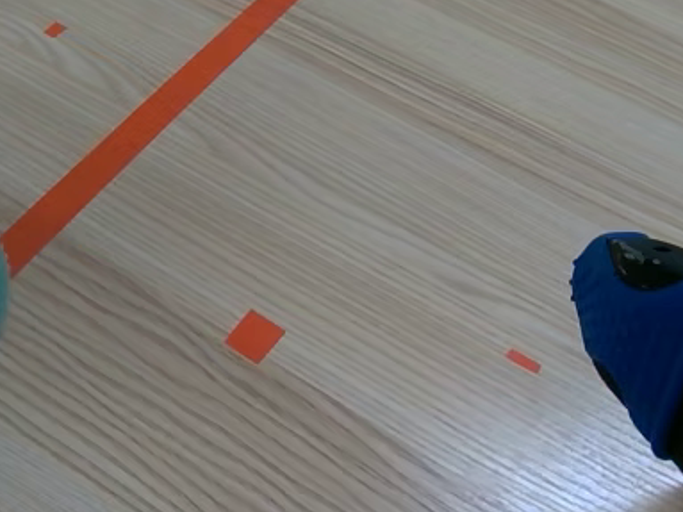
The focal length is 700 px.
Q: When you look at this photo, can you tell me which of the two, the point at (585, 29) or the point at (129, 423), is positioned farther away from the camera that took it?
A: The point at (585, 29) lies farther out.
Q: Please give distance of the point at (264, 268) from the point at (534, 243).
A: Close to 13.3 centimeters.
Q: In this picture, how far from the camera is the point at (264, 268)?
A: 32.4 centimeters or so.
